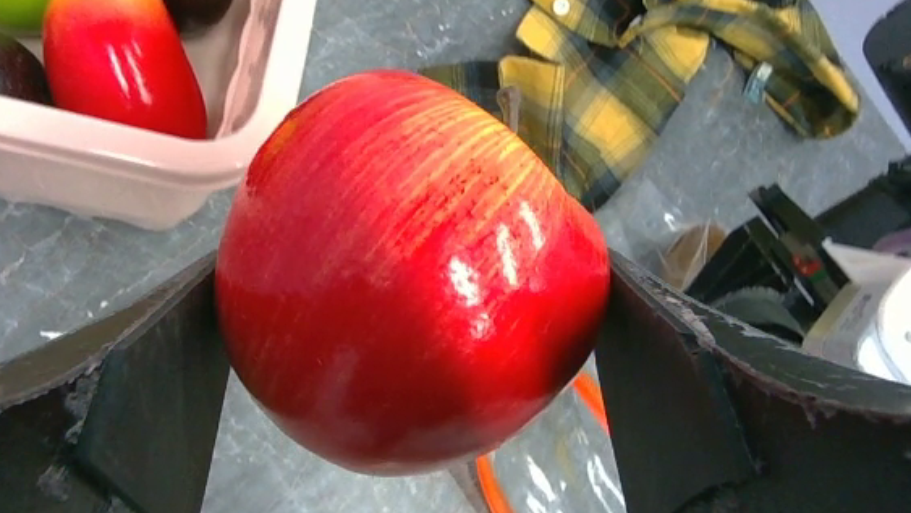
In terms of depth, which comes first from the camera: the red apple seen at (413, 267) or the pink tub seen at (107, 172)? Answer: The red apple
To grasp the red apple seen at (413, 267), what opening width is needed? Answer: 69 millimetres
